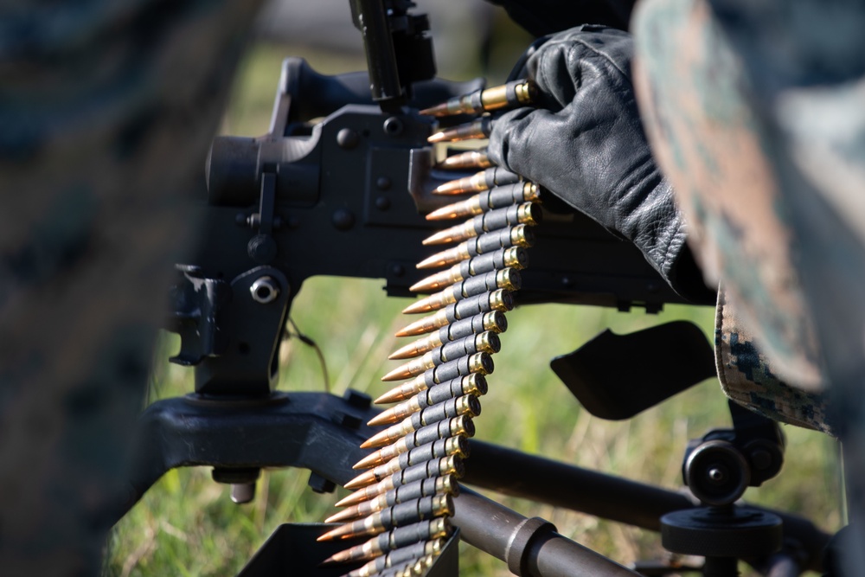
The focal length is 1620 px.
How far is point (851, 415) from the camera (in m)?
0.57
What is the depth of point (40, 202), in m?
0.57
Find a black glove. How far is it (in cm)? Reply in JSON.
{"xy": [598, 147], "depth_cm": 86.6}
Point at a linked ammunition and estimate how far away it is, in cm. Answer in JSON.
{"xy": [409, 477], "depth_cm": 93.4}
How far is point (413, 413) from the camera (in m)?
0.97
